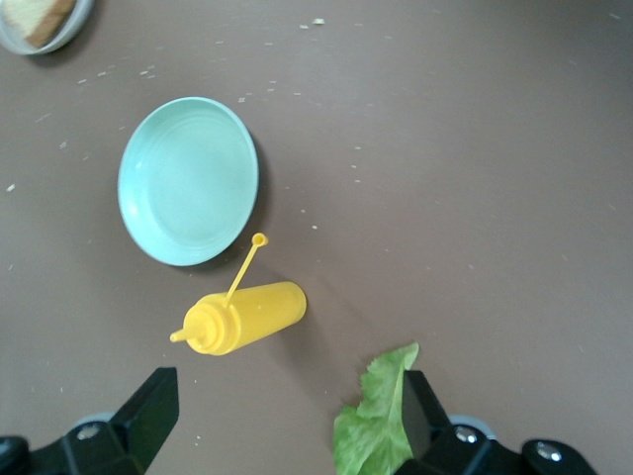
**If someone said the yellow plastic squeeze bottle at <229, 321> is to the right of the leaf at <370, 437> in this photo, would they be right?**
no

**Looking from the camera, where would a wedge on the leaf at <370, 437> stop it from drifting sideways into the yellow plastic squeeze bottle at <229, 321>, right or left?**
left

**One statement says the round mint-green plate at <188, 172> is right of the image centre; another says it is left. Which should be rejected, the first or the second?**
the first

